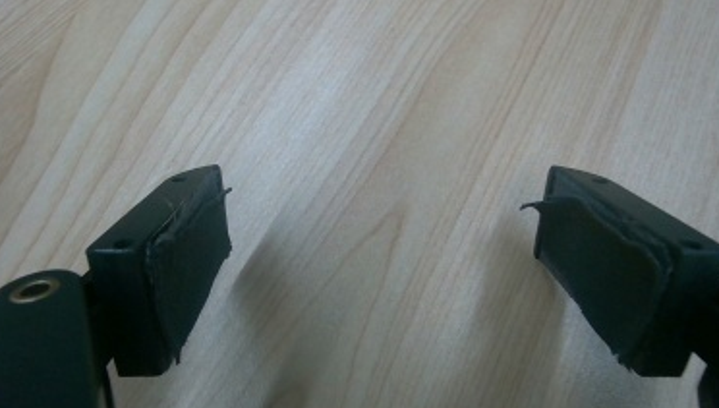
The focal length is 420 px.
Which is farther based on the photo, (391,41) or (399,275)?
(391,41)

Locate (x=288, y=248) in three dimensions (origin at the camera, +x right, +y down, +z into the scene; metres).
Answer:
(-0.018, 0.012, 0.109)

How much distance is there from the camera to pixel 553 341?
99 millimetres

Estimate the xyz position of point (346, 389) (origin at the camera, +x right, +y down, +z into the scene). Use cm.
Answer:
(-0.3, 4.3, 9.7)

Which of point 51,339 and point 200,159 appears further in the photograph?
point 200,159

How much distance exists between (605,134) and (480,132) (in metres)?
0.034

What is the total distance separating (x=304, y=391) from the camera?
0.318ft

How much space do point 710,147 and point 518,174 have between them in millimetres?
52

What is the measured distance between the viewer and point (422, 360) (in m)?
0.098

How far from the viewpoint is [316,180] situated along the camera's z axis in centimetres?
11.5

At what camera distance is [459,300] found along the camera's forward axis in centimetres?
10.3

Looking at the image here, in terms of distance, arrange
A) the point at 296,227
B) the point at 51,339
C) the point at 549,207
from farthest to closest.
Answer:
the point at 296,227 → the point at 549,207 → the point at 51,339

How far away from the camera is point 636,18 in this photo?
0.428 feet

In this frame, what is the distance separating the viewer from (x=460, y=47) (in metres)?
0.130

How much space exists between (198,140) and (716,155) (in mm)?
144

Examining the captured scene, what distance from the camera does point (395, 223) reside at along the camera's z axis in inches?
4.34

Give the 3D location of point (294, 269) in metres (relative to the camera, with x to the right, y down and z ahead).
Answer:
(-0.017, 0.017, 0.107)

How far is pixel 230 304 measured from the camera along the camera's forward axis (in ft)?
0.343

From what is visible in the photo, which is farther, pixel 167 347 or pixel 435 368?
pixel 435 368

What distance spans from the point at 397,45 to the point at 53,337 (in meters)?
0.115

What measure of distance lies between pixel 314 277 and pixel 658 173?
95 millimetres

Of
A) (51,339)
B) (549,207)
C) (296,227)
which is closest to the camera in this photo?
(51,339)

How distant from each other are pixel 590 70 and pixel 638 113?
0.018 meters
